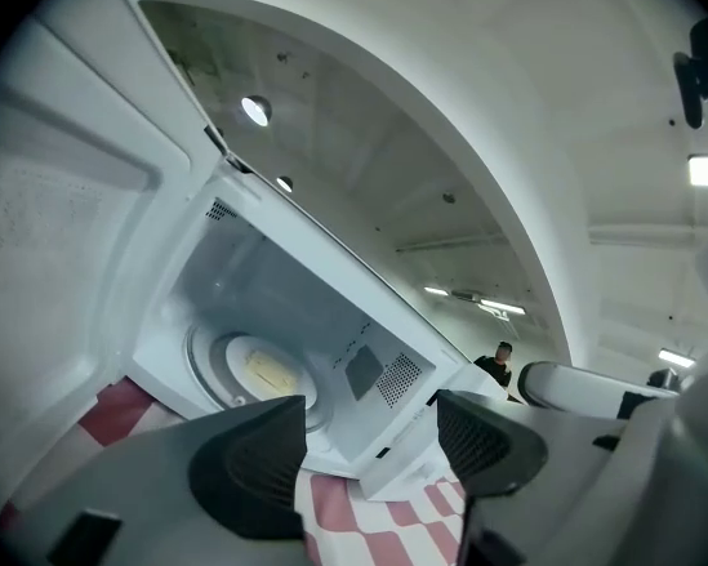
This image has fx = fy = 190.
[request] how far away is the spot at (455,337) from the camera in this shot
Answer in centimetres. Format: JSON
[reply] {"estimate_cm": 488.0}
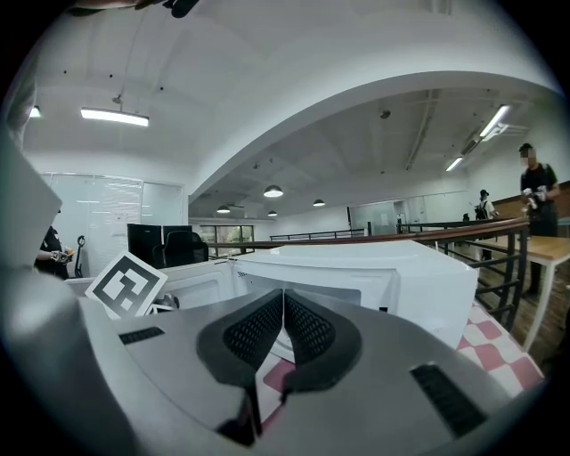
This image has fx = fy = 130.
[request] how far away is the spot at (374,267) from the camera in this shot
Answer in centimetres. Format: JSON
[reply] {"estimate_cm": 15.3}
